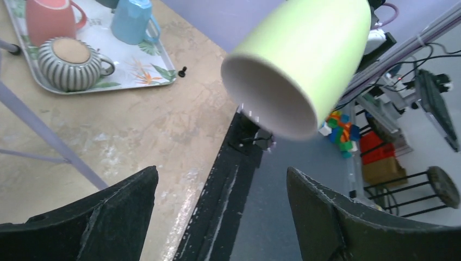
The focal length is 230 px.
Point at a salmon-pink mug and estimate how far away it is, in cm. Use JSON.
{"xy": [50, 17], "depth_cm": 42.4}
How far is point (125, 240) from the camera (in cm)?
10.2
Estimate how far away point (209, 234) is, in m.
0.487
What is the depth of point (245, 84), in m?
0.177
